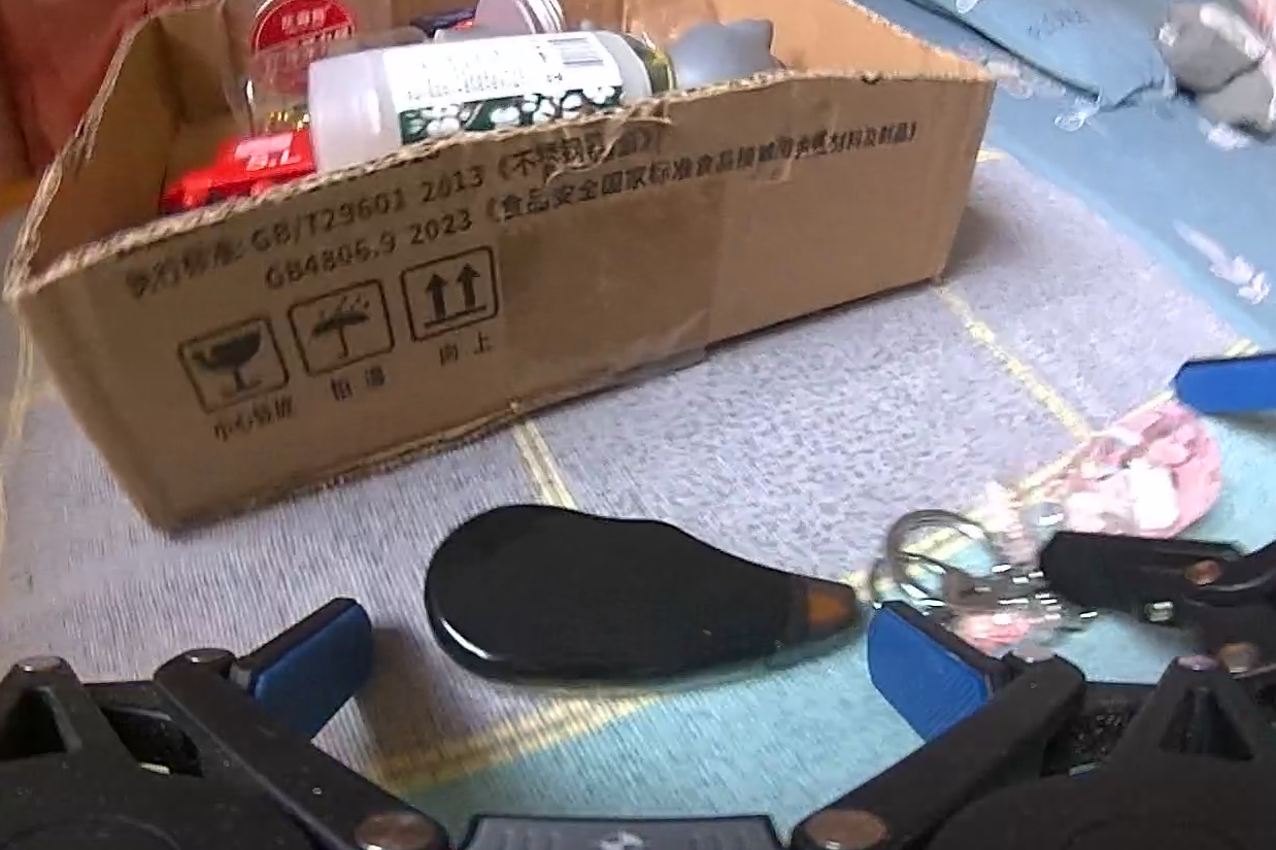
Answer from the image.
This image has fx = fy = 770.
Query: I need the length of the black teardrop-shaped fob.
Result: 86 mm
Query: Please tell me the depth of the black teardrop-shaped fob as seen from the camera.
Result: 147 mm
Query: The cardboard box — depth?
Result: 147 mm
